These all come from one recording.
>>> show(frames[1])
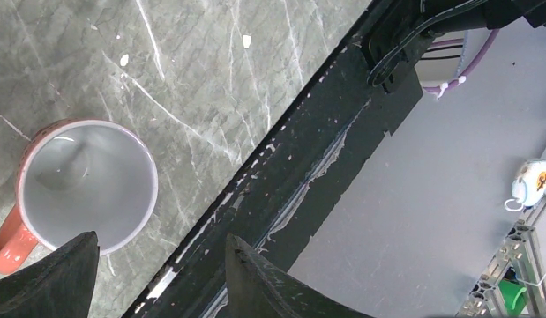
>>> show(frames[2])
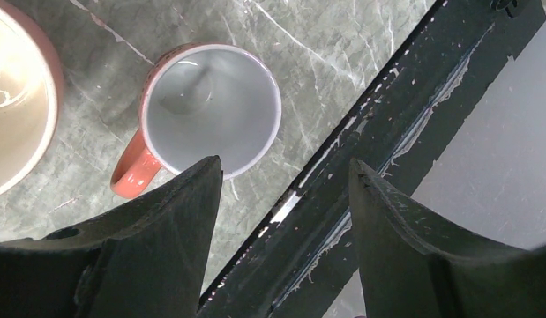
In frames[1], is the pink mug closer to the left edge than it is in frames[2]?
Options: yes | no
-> yes
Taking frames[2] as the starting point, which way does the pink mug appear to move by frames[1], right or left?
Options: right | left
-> left
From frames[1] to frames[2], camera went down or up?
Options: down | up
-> down
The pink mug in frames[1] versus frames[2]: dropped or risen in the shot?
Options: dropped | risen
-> dropped
